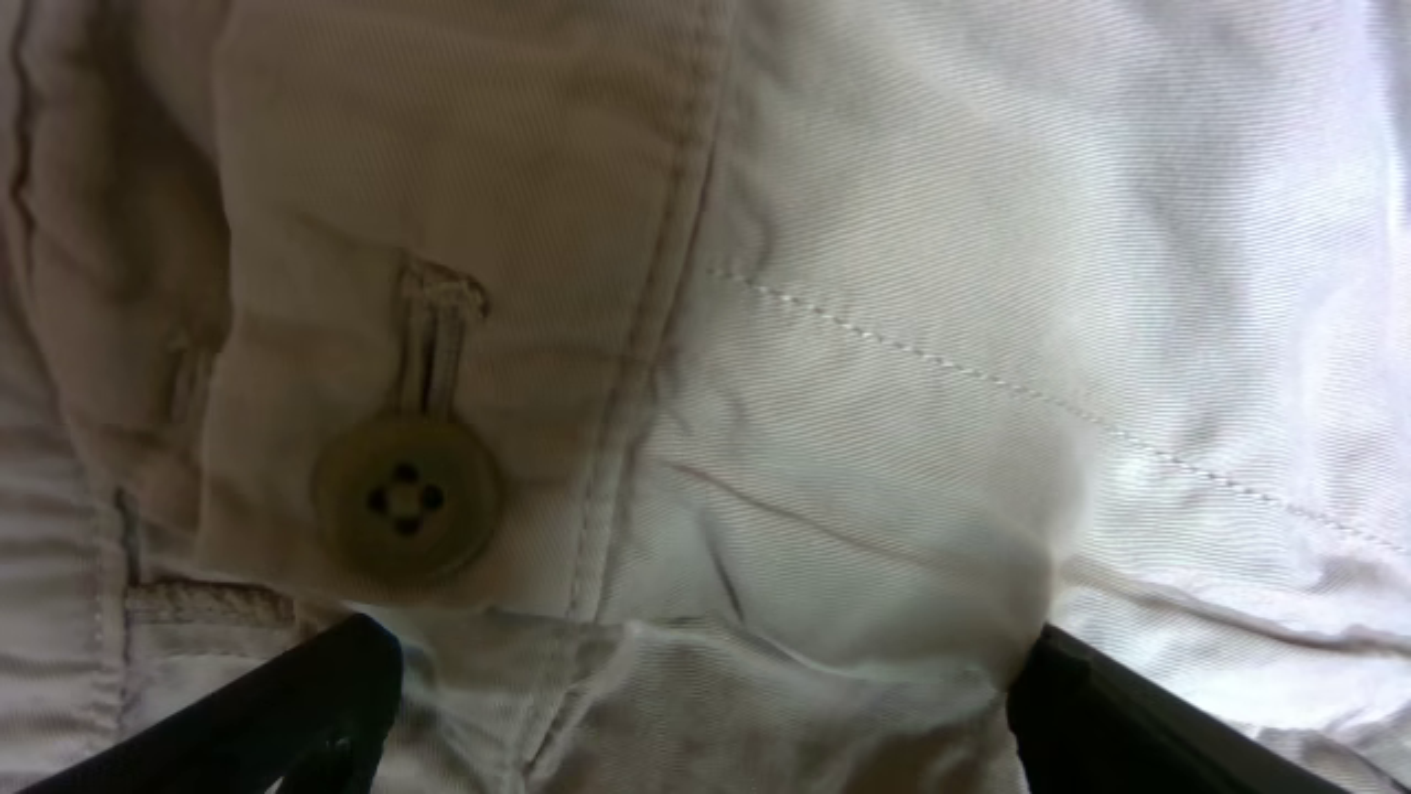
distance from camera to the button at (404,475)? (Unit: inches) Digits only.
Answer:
3
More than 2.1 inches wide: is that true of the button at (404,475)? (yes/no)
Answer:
no
